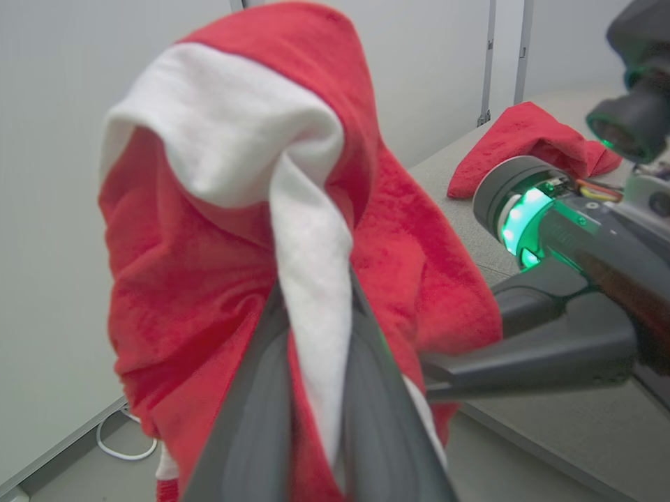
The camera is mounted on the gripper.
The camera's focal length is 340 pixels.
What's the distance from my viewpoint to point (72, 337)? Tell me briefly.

Point (72, 337) sits 55.1 cm from the camera.

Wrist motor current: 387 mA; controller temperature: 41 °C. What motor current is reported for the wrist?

The reported wrist motor current is 387 mA.

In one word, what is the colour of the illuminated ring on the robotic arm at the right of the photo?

Green

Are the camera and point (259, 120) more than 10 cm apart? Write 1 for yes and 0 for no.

0

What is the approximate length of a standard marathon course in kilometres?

A standard marathon course is approximately 42.2 kilometres long.

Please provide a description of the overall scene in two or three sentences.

A dark gripper in the foreground holds up a piece of red and white fabric, while another robotic arm with a glowing light is visible at the right. A further piece of red fabric lies on a grey surface in the background. Pale panels surround the area, and a white cable is visible on the floor at the lower left.

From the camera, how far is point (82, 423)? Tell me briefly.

Point (82, 423) appears at a camera distance of 60.5 cm.

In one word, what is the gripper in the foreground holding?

Fabric

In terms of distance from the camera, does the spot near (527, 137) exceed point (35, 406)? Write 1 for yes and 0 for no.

0

